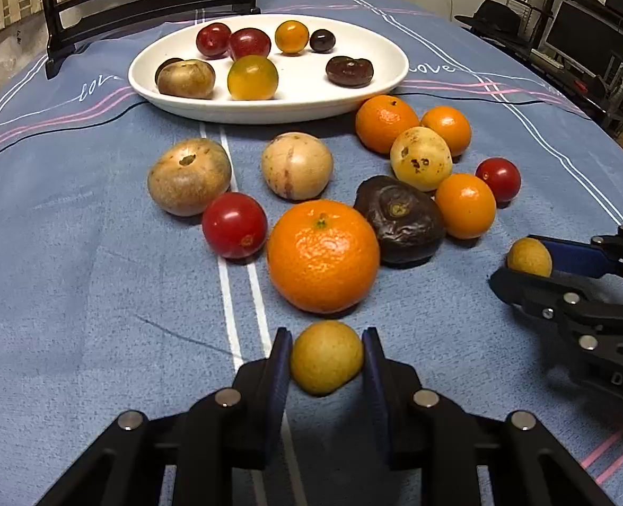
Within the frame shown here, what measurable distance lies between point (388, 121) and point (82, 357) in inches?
8.33

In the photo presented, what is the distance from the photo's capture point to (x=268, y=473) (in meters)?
0.095

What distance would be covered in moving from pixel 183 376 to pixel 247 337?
32mm

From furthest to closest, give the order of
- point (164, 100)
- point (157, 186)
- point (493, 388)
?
point (164, 100), point (157, 186), point (493, 388)

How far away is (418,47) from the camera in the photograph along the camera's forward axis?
356mm

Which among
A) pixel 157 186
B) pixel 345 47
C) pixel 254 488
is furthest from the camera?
pixel 345 47

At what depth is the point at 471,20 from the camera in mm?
961

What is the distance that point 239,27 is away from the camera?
313mm

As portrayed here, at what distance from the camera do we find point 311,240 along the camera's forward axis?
0.117m

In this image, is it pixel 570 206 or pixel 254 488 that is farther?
pixel 570 206

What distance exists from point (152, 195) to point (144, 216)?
21 mm

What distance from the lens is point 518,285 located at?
0.434ft

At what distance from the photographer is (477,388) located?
11.6 centimetres

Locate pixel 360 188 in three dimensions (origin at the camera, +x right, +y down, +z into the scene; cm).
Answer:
(2.4, -3.1, 15.7)

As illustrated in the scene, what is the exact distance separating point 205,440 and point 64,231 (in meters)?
0.162

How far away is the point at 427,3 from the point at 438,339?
1449 millimetres

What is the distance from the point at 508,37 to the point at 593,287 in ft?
4.152

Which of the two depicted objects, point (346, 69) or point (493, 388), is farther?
point (346, 69)

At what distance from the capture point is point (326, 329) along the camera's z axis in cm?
11.6

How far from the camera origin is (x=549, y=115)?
0.943ft

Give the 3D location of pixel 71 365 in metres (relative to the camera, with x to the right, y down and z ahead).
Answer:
(-0.107, 0.049, 0.109)

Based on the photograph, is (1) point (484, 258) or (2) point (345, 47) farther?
(2) point (345, 47)

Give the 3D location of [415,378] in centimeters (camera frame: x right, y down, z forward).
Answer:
(3.1, 3.7, 8.8)
